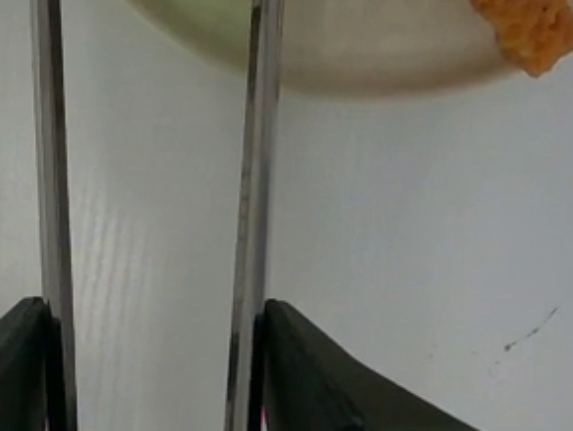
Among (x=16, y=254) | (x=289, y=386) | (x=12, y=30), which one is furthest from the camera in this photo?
(x=16, y=254)

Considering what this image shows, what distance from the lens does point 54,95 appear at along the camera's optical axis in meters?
0.218

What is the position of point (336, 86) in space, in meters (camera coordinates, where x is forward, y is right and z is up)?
(0.228, 0.014, 0.037)

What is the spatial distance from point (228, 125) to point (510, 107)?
88 millimetres

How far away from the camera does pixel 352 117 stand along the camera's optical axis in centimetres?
24.3

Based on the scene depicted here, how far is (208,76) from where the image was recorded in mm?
228

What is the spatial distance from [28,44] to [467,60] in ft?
0.416

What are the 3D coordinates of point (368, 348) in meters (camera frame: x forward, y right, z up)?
(0.280, 0.028, -0.047)

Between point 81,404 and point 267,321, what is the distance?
0.159 meters

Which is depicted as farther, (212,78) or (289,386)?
(212,78)

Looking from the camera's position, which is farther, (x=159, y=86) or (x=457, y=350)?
(x=457, y=350)

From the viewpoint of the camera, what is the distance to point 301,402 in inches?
4.04

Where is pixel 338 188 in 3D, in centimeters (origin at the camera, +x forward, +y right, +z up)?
(25.2, 1.6, 0.9)

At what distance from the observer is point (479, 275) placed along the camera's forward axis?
27.6 cm

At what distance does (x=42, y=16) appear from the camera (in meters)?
0.209

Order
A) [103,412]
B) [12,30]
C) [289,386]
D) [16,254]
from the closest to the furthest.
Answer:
[289,386], [12,30], [16,254], [103,412]

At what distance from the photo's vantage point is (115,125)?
22.9 cm

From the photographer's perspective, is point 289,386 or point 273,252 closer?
point 289,386

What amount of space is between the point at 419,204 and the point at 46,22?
0.130m

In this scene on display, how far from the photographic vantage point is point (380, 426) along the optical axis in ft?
0.284

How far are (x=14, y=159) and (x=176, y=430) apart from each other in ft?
0.383

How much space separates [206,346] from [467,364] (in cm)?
9.5

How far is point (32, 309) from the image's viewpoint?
0.129 m
